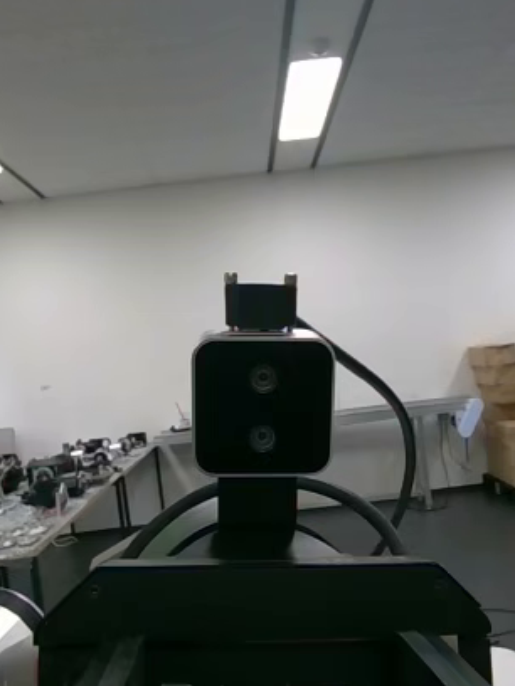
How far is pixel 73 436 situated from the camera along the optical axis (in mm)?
4981

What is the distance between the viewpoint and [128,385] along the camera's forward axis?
5003 millimetres

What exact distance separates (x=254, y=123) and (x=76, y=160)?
1.237 metres

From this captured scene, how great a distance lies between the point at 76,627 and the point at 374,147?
4980mm

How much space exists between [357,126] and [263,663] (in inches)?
180.73

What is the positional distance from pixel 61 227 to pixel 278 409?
207.94 inches

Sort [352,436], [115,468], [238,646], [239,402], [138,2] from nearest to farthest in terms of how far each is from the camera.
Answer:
[238,646] < [239,402] < [138,2] < [115,468] < [352,436]

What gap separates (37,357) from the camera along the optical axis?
5.065 m

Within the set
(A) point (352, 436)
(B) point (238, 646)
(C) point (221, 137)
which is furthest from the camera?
(A) point (352, 436)

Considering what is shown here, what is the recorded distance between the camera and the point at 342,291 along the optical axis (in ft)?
16.511

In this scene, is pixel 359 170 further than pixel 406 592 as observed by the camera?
Yes

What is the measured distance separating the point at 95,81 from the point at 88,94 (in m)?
0.154

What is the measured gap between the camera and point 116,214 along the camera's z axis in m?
5.160

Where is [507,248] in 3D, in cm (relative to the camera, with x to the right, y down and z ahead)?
(188.2, -71.1, 501.1)

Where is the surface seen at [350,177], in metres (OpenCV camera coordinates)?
(0.711, -1.255, 5.120)

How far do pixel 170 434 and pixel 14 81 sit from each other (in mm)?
2499

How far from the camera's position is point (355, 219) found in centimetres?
508.3

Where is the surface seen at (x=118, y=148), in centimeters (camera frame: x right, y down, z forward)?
(-89.7, -125.1, 436.9)

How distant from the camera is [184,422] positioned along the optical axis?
16.221 feet

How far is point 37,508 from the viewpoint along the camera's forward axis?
288.7 cm

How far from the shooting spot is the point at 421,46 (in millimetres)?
3467

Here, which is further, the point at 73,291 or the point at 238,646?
the point at 73,291

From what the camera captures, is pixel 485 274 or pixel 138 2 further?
pixel 485 274
